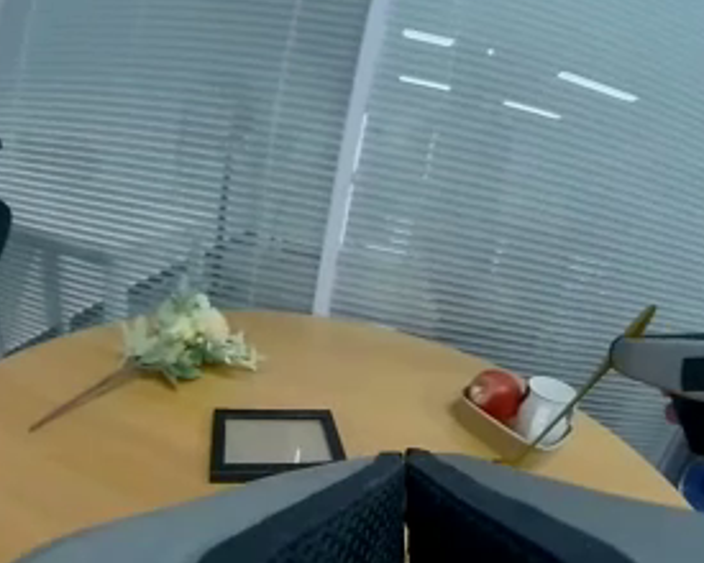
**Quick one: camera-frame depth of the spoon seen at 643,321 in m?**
0.211 m

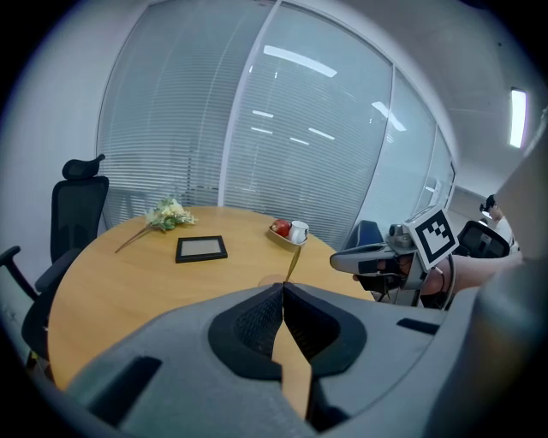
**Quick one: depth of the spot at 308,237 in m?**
0.642 m

